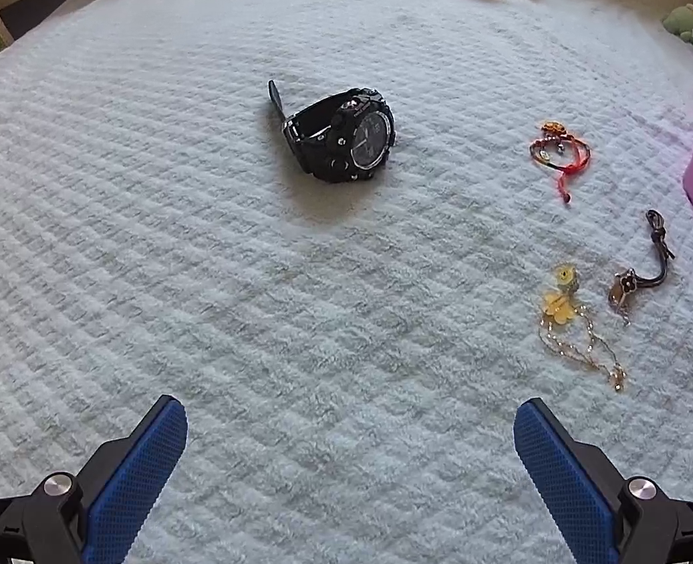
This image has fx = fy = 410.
Distance of the spot at pixel 468,362 from camera < 8 cm? Format: JSON
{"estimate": false}

Distance of the spot at pixel 170,252 from camera < 30 cm? Format: JSON
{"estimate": true}

Distance of the spot at pixel 58,91 from camera < 63 cm? Format: JSON
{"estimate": true}

Distance of the spot at pixel 407,303 from camera < 43 cm? Format: JSON
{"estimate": true}

Distance of the spot at pixel 259,364 from camera < 10 cm? Format: JSON
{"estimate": false}

Distance of the spot at pixel 108,396 from camera < 32 cm? Format: JSON
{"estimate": true}

Is the spot at pixel 577,71 more than 80 cm from where the picture was taken? Format: JSON
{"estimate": false}

